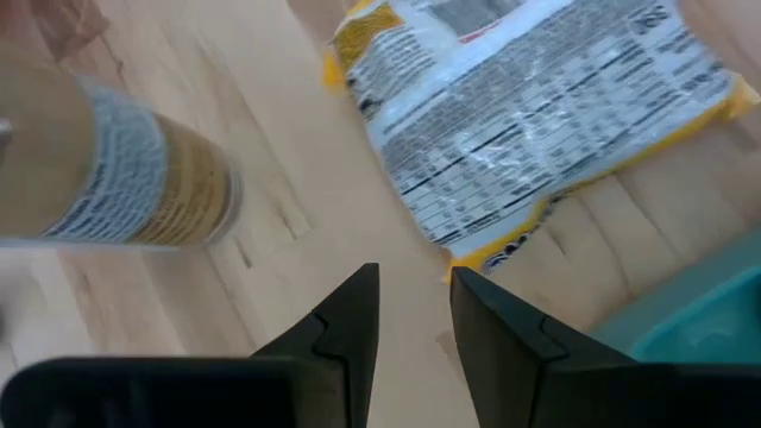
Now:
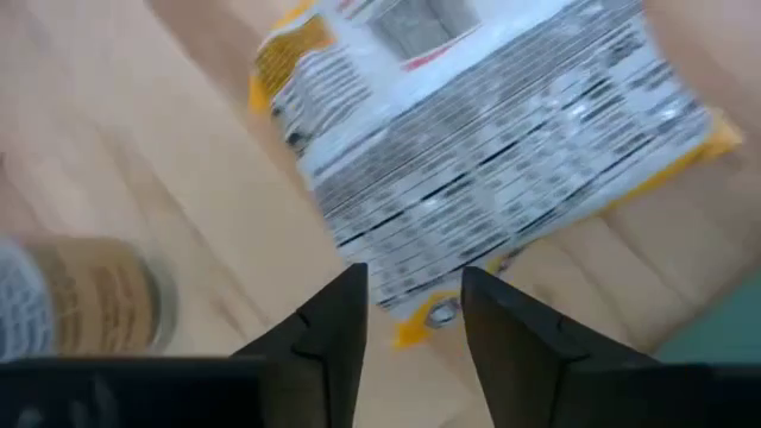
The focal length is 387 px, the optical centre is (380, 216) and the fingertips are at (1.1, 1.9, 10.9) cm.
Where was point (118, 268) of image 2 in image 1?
[209, 170]
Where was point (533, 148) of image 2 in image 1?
[573, 102]
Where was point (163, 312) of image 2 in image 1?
[231, 203]
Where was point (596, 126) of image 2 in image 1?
[630, 84]
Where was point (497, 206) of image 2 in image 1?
[542, 151]
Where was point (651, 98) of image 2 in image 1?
[678, 59]
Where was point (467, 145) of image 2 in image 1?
[518, 101]
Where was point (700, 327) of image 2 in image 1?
[686, 279]
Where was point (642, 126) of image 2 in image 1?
[671, 84]
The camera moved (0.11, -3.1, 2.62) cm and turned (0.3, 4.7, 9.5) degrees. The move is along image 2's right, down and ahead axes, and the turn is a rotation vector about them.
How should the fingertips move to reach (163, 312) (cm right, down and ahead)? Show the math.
In image 1: (231, 203)
Lens distortion: small
With the camera's turn undone = (231, 203) rotated by (-0.3, -4.7, -9.5) degrees = (193, 233)
Parallax in y = 233 - 312 = -79 px
Pixels from centre = 233 - 216 = 17 px
Depth = (focal length · move down - pixels from centre · move ahead) / parallax = (387 · (-3.1) - 17 · 2.62) / (-79) = (-1199.7 - 44.54) / (-79) = -1244.24 / (-79) = 15.7 cm
Right of the camera = (x - centre x) · depth / focal length = (163 - 380) · 15.7 / 387 = -8.8 cm
Down from the camera = (y - centre y) · depth / focal length = (312 - 216) · 15.7 / 387 = 3.9 cm
From the fingertips = (right, down, depth) - fingertips = (-8.8, 3.9, 15.7) - (1.1, 1.9, 10.9) = (-9.9, 2.0, 4.8) cm
Is that point where the fingertips would close? no
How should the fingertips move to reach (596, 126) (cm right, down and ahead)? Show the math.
In image 1: (630, 84)
Lens distortion: small
With the camera's turn undone = (630, 84) rotated by (-0.3, -4.7, -9.5) degrees = (564, 57)
Parallax in y = 57 - 126 = -69 px
Pixels from centre = 57 - 216 = -159 px
Depth = (focal length · move down - pixels from centre · move ahead) / parallax = (387 · (-3.1) - (-159) · 2.62) / (-69) = (-1199.7 - (-416.58)) / (-69) = -783.12 / (-69) = 11.3 cm
Right of the camera = (x - centre x) · depth / focal length = (596 - 380) · 11.3 / 387 = 6.3 cm
Down from the camera = (y - centre y) · depth / focal length = (126 - 216) · 11.3 / 387 = -2.6 cm
From the fingertips = (right, down, depth) - fingertips = (6.3, -2.6, 11.3) - (1.1, 1.9, 10.9) = (5.2, -4.5, 0.4) cm
Is that point where the fingertips would close? no
